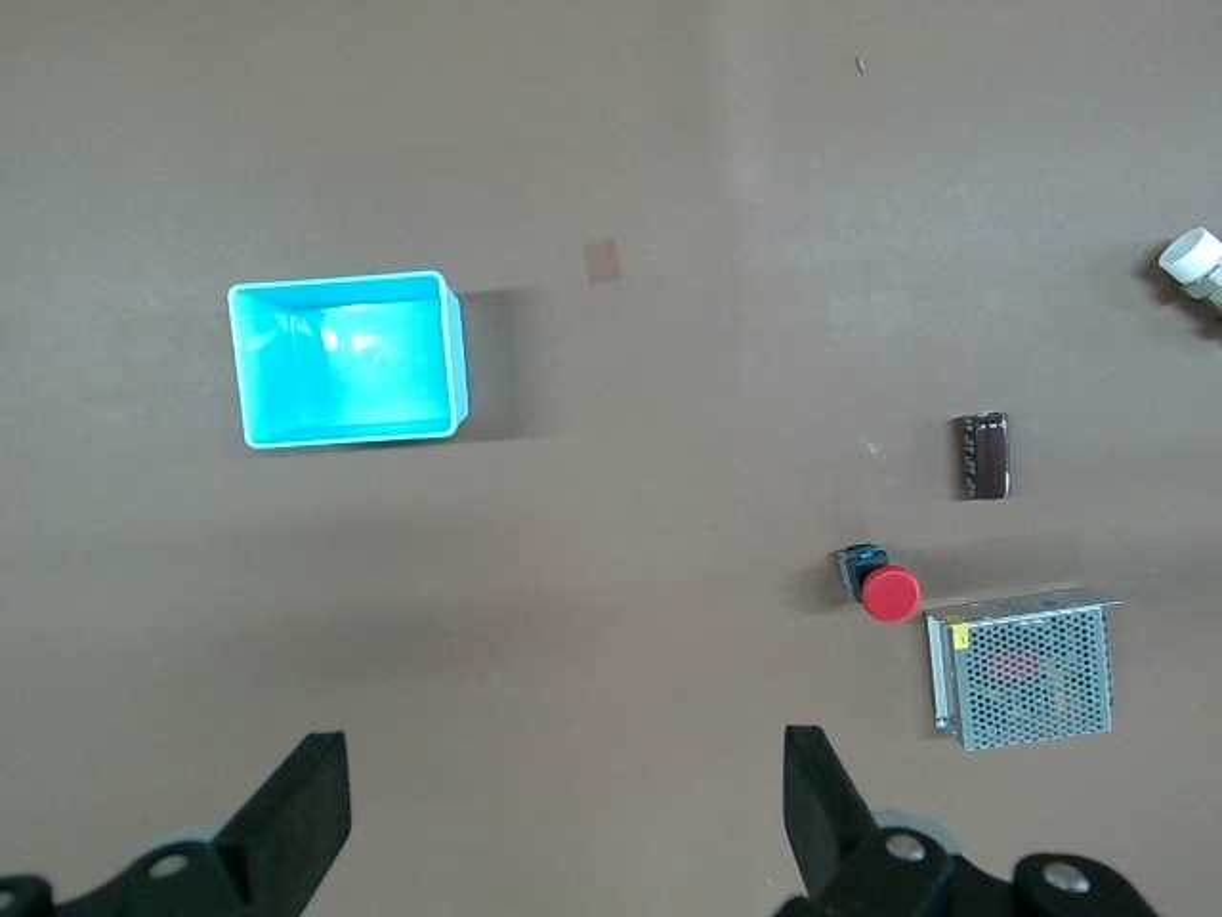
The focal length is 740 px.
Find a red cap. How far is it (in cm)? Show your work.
Position in the image: (888, 591)
Edge pixels: (862, 594), (919, 594)
Size in the image = 919 − 862 = 57 px
True size ≈ 3.8 cm
Distance from the camera = focal length × true size ÷ size in the image = 740 × 3.8 ÷ 57 = 49.3 cm
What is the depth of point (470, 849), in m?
0.599
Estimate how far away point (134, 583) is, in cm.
58.0
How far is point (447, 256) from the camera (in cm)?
54.6
